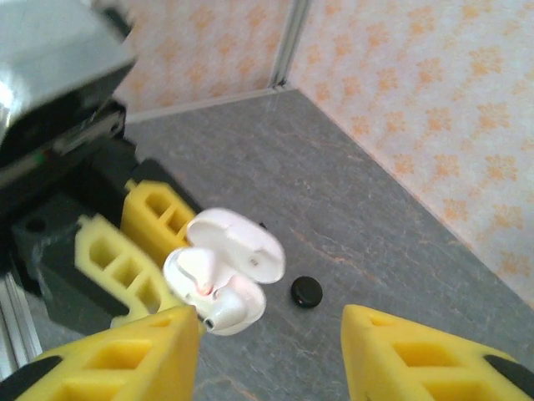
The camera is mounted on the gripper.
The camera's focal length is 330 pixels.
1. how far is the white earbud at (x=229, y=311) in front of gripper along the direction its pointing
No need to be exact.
1 in
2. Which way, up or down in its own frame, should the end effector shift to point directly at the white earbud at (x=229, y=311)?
down
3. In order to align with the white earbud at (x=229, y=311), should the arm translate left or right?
left
